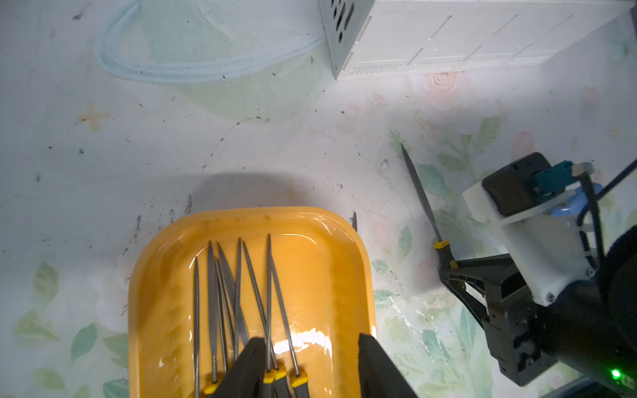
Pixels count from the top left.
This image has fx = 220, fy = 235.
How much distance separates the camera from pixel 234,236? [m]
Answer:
0.214
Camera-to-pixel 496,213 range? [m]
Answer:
0.154
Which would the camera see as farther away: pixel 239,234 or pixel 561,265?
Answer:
pixel 239,234
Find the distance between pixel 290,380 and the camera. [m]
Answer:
0.215
